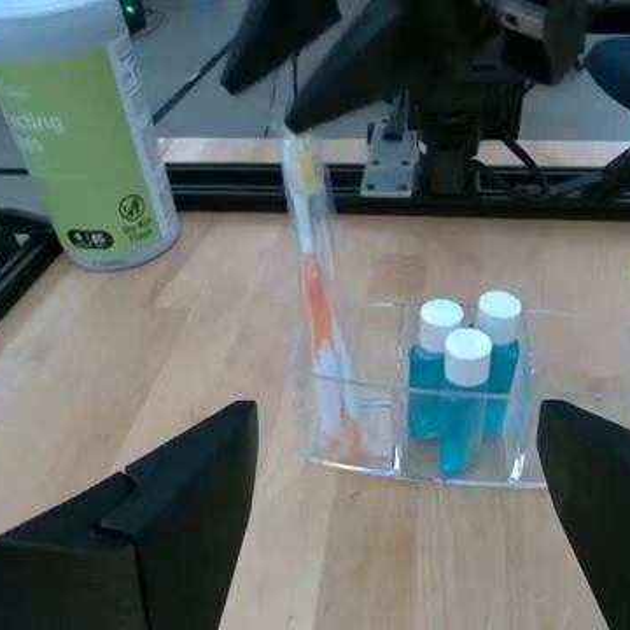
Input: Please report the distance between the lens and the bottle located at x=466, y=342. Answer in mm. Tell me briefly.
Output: The range from the camera to the bottle located at x=466, y=342 is 275 mm.
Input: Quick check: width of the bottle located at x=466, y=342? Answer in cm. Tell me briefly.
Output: The bottle located at x=466, y=342 has a width of 2.2 cm.
